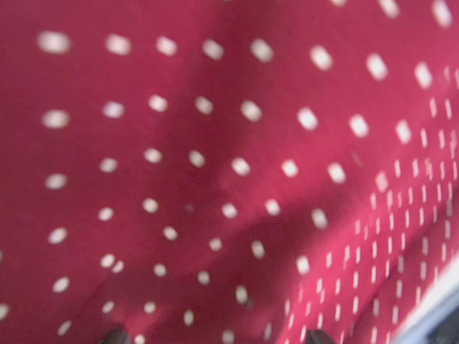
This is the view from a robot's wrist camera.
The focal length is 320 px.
Pointing the fingers straight at the fabric at (x=180, y=102) calls for a shift of 0.6 centimetres left and 6.0 centimetres up.
The remaining forward travel before the fingers are even with the fabric at (x=180, y=102) is 2.3 centimetres.
